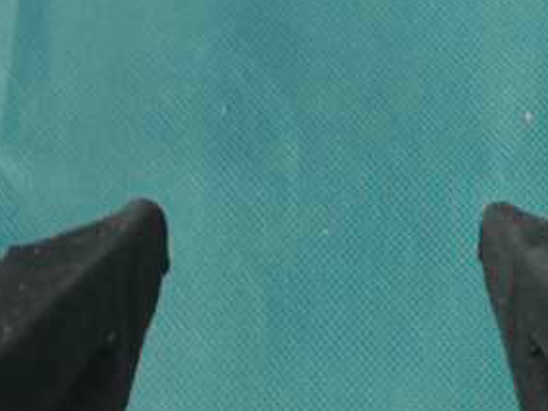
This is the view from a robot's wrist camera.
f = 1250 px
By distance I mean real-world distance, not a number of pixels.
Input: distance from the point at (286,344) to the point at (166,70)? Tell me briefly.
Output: ~6.9 cm
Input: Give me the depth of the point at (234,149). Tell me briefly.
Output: Estimated at 28.2 cm.
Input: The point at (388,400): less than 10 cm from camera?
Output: no
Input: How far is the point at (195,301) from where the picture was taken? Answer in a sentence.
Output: The camera is 27.3 cm from the point at (195,301).
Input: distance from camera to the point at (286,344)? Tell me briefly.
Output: Roughly 27.0 cm.
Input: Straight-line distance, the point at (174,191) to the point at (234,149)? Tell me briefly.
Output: Estimated: 1.6 cm.
